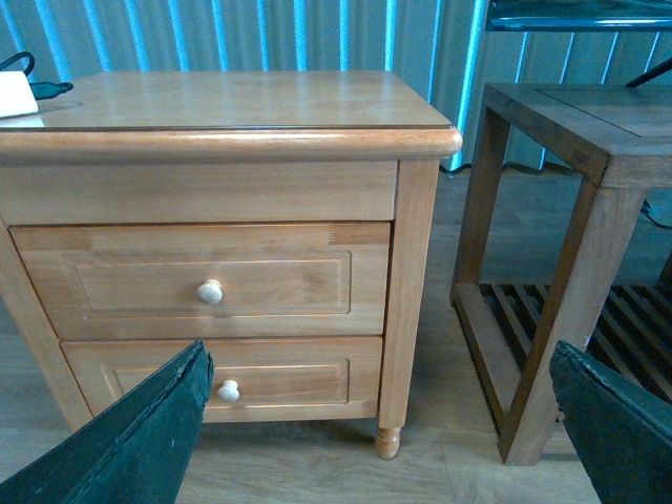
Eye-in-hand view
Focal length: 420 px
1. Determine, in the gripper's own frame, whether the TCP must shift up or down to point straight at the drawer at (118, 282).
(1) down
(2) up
1
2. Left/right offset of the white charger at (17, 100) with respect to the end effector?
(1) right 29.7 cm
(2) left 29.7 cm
2
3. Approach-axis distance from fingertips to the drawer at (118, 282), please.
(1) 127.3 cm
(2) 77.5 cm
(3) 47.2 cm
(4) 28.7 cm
4
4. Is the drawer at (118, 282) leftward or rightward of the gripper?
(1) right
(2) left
2
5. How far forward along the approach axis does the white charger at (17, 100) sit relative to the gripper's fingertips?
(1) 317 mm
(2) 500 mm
1
